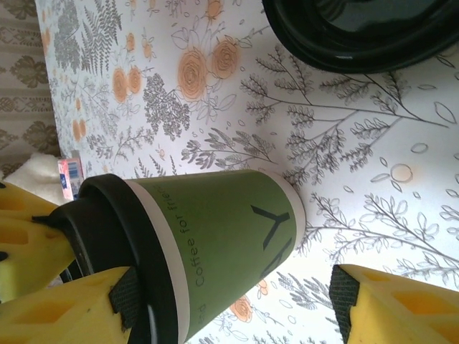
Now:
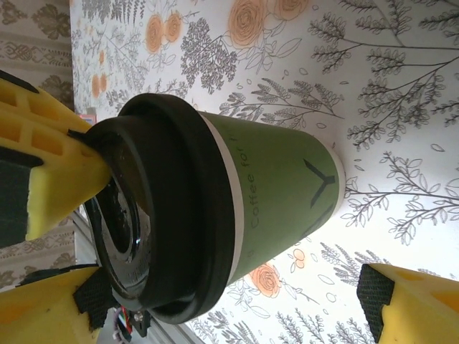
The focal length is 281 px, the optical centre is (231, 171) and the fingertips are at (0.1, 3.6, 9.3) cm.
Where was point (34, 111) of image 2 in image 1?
[1, 207]
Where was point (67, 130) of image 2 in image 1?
[31, 217]
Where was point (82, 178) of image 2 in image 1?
[48, 259]
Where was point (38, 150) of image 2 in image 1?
[4, 244]
